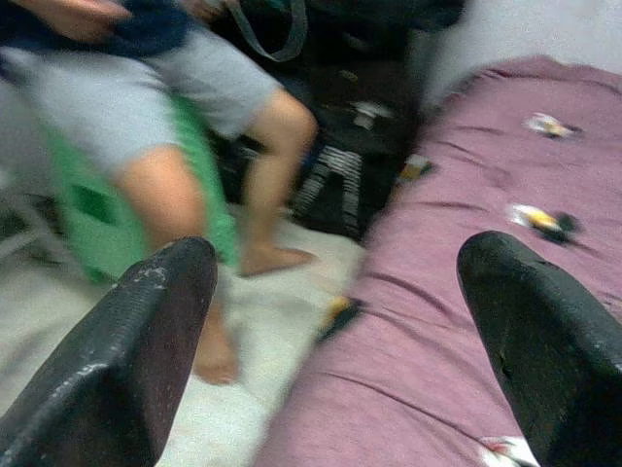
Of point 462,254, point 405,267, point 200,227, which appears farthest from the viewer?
point 200,227

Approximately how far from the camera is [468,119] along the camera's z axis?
1043 millimetres

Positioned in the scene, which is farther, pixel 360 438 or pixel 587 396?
pixel 360 438

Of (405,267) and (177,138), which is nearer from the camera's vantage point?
(405,267)

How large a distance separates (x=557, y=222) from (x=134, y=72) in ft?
2.670

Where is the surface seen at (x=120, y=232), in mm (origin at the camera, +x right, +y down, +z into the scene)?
(-452, 0, 921)

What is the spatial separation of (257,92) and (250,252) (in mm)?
412

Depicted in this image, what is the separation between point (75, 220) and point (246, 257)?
44.0 cm

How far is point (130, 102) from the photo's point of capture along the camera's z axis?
0.681 metres

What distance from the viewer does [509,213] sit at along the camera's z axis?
28.87 inches

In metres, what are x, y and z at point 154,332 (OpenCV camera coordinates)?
(-0.026, 0.016, 0.065)

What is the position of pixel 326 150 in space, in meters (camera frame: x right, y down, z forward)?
(0.036, -0.247, 1.198)

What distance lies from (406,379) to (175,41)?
30.37 inches

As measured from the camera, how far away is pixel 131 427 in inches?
2.42

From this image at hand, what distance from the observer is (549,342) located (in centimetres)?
6.6

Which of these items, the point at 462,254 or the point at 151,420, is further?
the point at 462,254

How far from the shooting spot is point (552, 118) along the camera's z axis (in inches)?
41.64

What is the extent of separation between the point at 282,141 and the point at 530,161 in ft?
1.866

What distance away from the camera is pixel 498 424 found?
1.325ft

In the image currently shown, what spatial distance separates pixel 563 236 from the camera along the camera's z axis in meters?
0.680

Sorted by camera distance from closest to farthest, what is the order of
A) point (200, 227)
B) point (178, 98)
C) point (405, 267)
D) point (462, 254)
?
point (462, 254)
point (405, 267)
point (200, 227)
point (178, 98)

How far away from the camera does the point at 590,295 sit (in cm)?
6.8

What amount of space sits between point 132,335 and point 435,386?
1.448ft
